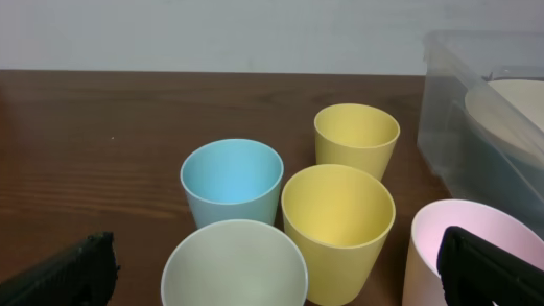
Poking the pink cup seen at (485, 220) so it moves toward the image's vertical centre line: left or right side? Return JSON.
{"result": "right"}
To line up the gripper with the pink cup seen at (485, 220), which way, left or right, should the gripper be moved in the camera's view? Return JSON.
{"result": "right"}
